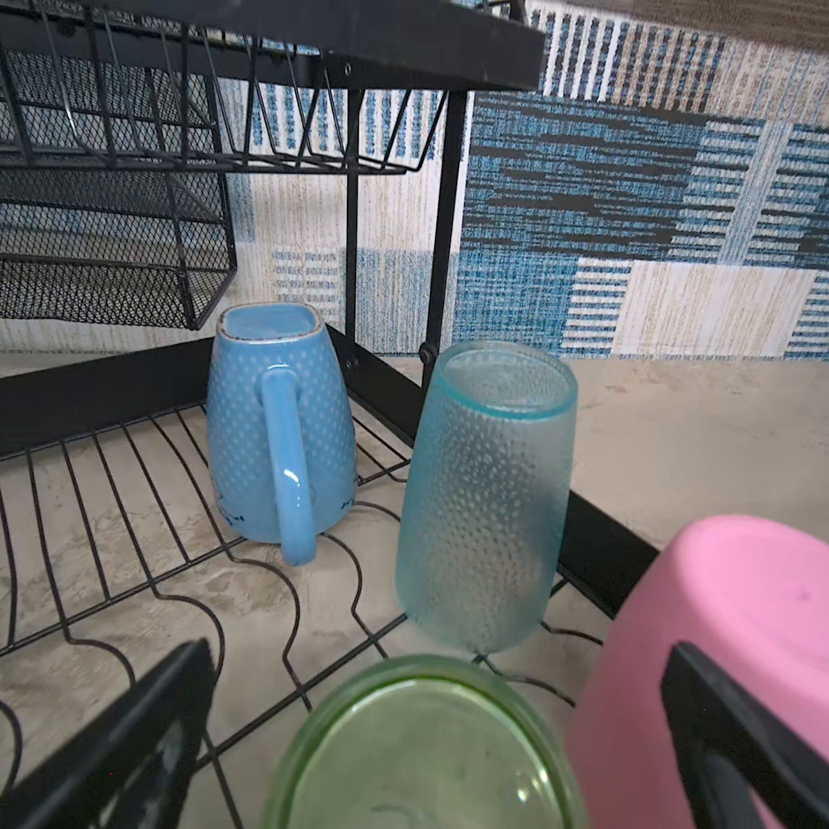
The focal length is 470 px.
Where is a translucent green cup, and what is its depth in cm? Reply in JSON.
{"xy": [429, 749], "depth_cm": 9.6}
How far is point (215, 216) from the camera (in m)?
0.43
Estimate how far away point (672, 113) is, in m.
0.47
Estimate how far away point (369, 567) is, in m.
0.26
